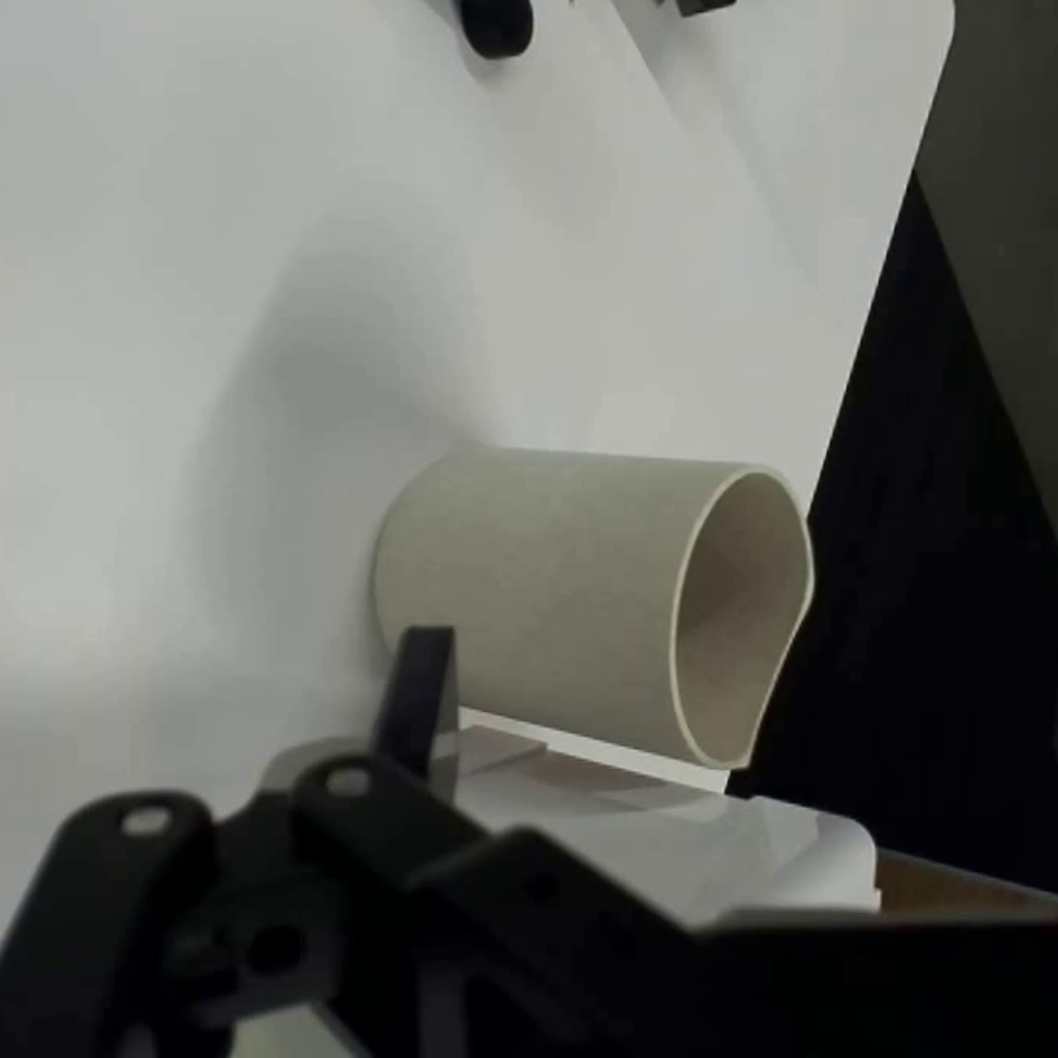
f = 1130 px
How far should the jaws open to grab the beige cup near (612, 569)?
around 0.072 m
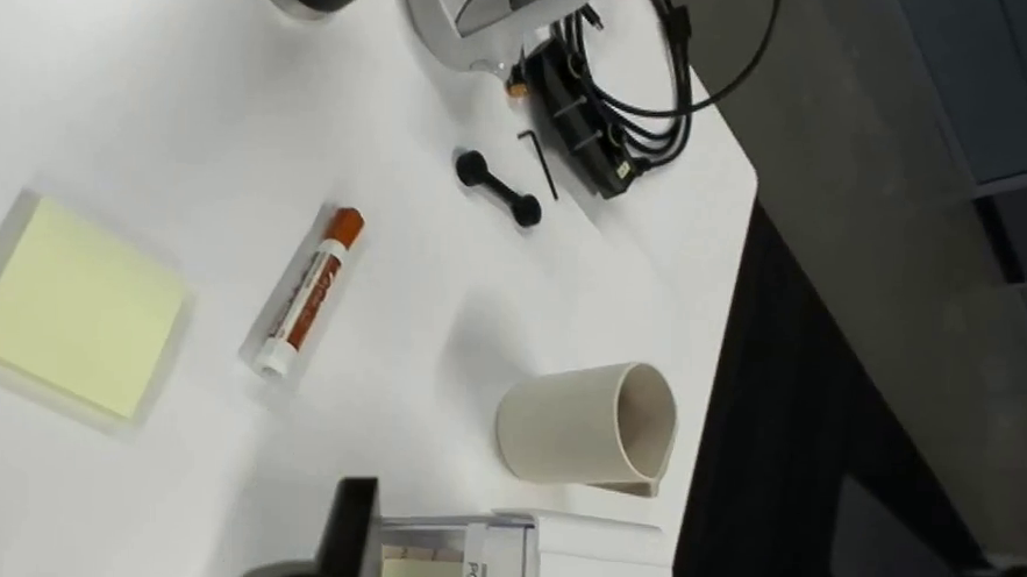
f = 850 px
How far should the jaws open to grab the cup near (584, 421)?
around 0.079 m
